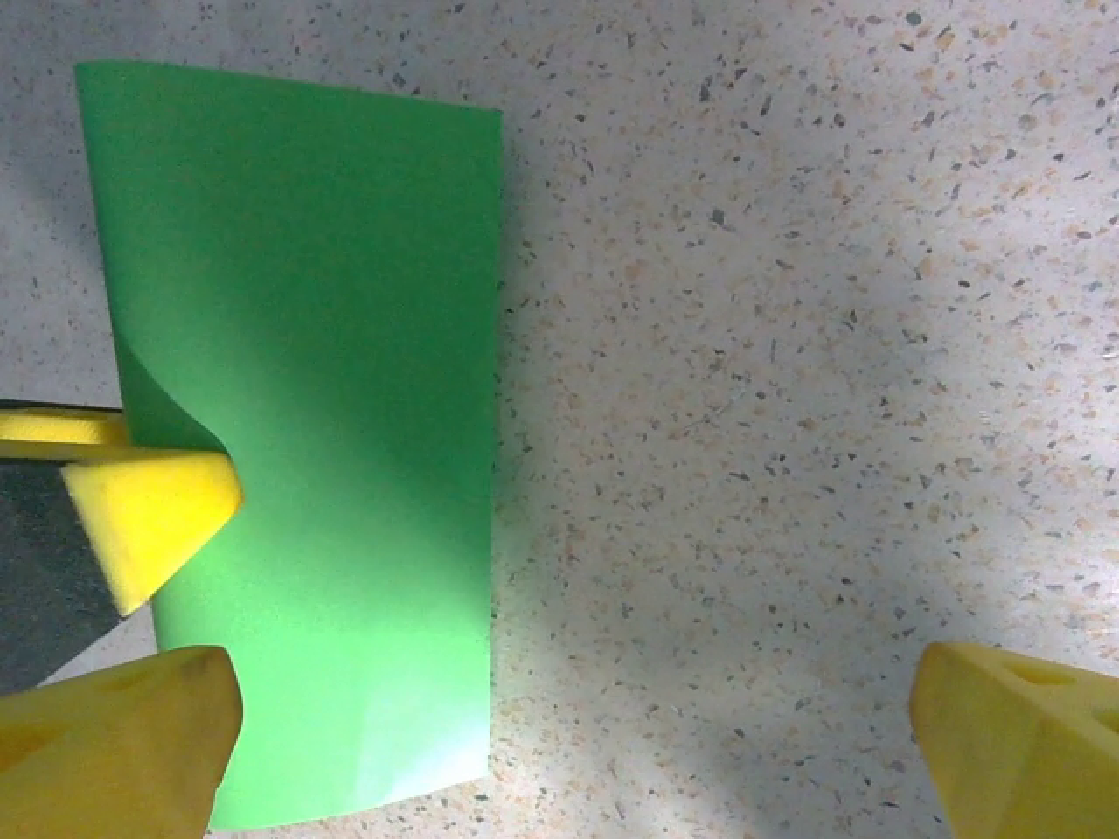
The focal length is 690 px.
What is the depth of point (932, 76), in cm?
15.2
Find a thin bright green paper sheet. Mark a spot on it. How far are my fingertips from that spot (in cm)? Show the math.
Where the fingertips would meet: at (572, 680), depth ≈ 9.3 cm
Thin bright green paper sheet: at (298, 231), depth ≈ 16.1 cm
Forward = object depth − fingertip depth = 16.1 − 9.3 = 6.8 cm
Right of the fingertips ≈ -6.4 cm
Down from the fingertips ≈ -8.1 cm
Total distance = √(forward² + right² + down²) = √(6.8² + (-6.4)² + (-8.1)²) = 12.4 cm
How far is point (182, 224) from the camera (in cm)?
15.3
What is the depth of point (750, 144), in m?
0.171
